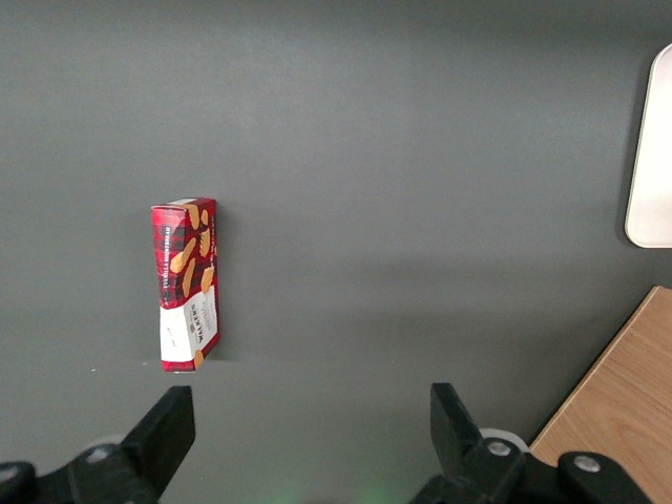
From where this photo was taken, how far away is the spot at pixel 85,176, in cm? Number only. 51.7
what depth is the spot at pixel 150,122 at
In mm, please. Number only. 504
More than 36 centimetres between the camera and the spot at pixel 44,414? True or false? True.
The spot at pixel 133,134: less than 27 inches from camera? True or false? True.
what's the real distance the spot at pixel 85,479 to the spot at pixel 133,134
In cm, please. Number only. 50.6
